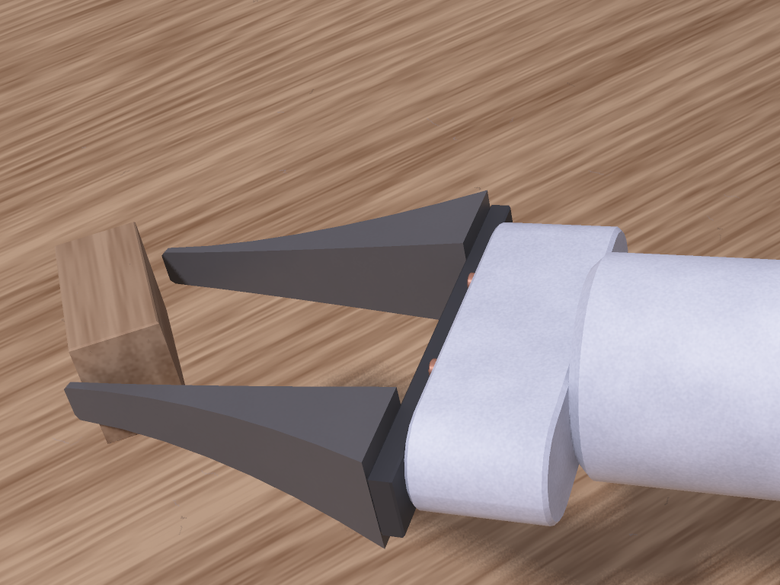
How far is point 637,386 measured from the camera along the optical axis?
294mm

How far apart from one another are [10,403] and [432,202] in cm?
23.2

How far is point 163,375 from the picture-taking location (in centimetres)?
35.3

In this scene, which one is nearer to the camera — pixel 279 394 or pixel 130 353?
pixel 279 394

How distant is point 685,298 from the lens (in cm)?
29.7

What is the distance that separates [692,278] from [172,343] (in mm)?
152

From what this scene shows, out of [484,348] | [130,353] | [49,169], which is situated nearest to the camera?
[484,348]

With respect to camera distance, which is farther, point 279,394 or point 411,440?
point 279,394

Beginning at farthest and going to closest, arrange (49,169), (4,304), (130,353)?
(49,169)
(4,304)
(130,353)

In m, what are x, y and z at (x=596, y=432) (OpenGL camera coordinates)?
(0.047, -0.032, -0.301)

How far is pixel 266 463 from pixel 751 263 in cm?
12.3

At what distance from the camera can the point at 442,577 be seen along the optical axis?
1.833 ft

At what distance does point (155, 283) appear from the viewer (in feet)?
1.268

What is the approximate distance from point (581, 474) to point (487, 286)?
27.2cm

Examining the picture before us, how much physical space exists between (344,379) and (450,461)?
326 mm

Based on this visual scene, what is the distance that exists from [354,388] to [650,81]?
47.6cm

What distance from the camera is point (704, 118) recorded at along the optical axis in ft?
2.377

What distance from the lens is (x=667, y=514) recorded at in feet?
1.891

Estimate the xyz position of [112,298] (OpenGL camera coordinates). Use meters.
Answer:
(-0.074, -0.002, -0.356)

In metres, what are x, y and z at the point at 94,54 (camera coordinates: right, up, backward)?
(-0.168, 0.135, -0.757)

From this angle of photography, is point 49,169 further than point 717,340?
Yes

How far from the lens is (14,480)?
588 mm

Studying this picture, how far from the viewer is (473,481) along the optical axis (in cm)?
29.5
